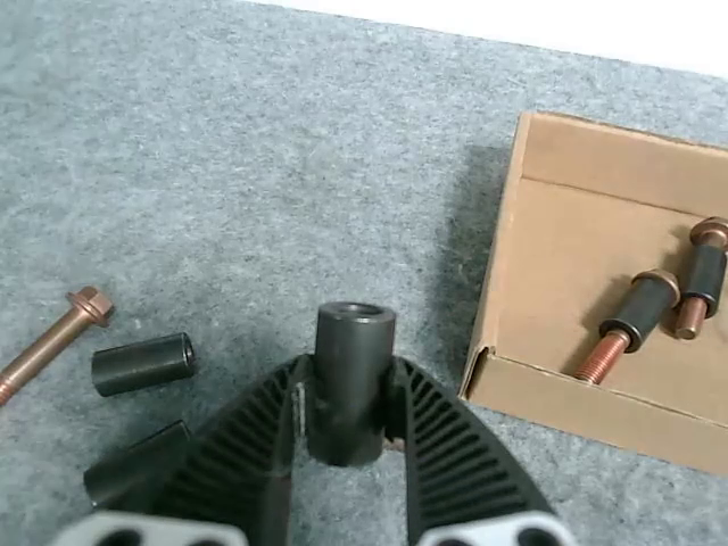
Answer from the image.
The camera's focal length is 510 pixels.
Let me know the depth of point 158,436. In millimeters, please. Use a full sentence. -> Seen from the camera, point 158,436 lies at a depth of 172mm.
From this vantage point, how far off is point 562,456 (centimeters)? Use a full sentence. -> The distance from the camera to point 562,456 is 18.8cm.
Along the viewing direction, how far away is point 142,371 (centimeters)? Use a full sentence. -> The z-distance from the camera to point 142,371 is 18.9cm.
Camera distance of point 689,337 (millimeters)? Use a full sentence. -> The depth of point 689,337 is 224mm.
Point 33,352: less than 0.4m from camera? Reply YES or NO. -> YES.
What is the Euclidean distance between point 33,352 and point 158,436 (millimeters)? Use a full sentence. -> Taking depth into account, point 33,352 and point 158,436 are 66mm apart.
